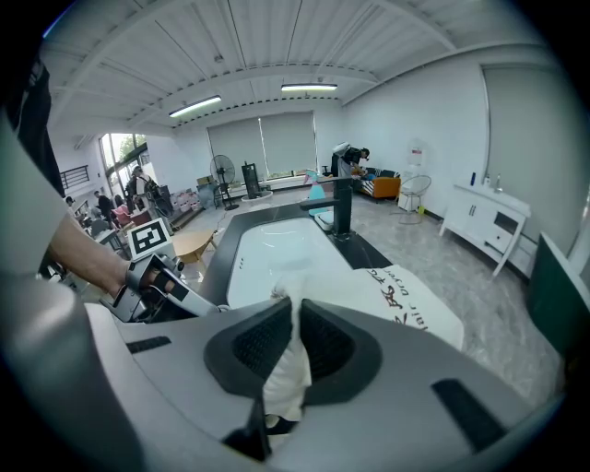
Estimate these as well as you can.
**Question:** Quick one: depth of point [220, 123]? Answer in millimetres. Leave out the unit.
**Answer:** 3349

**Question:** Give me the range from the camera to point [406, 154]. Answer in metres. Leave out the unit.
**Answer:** 2.082

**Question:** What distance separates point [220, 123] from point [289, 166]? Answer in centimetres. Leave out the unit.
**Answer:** 261.1

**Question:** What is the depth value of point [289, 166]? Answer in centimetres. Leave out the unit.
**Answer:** 438.2

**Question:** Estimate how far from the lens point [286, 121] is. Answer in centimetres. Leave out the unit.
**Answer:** 367.0

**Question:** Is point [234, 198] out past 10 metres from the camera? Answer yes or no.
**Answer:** No.

